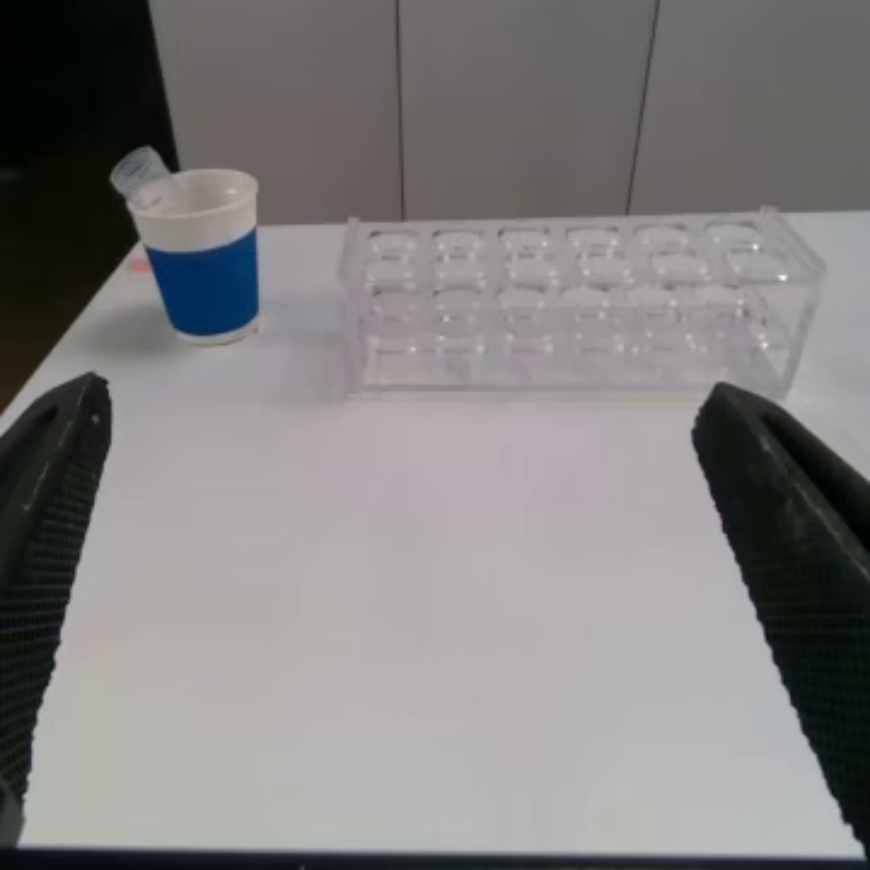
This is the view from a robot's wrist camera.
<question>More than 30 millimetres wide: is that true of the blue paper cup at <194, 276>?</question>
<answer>Yes.</answer>
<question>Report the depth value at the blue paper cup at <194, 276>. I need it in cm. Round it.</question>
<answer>47 centimetres.</answer>
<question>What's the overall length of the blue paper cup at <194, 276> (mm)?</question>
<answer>108 millimetres.</answer>
